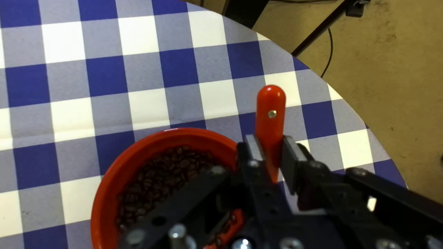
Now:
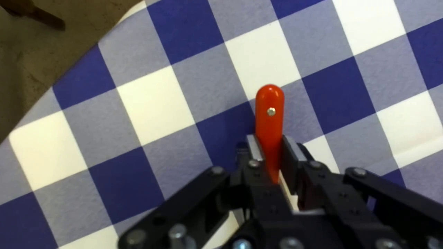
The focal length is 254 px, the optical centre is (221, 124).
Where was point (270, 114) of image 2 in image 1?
moved
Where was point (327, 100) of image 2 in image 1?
[21, 84]
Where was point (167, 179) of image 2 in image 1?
out of view
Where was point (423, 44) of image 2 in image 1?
[98, 67]
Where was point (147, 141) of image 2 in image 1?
out of view
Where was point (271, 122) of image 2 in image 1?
moved
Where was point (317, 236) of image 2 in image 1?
on the gripper
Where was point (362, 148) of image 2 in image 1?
[37, 122]
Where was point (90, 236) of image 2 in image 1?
out of view
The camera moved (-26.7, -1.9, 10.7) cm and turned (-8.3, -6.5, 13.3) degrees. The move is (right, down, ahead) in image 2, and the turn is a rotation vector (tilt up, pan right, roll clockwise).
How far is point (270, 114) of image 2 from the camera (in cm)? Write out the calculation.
In image 1: it moved, so can't triangulate
Depth ≈ 15.5 cm
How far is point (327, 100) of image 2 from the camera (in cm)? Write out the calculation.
In image 1: (21, 84)
Lens distortion: small
Corrected for the turn = (21, 84) rotated by (8.3, 6.5, -13.3) degrees = (53, 92)
Parallax in x = 53 - 327 = -274 px
Pixels from centre = 53 - 221 = -168 px
Depth = (focal length × move right - pixels from centre × move ahead) / parallax = (254 × (-26.7) - (-168) × 10.7) / (-274) = (-6781.8 - (-1797.6)) / (-274) = -4984.2 / (-274) = 18.2 cm
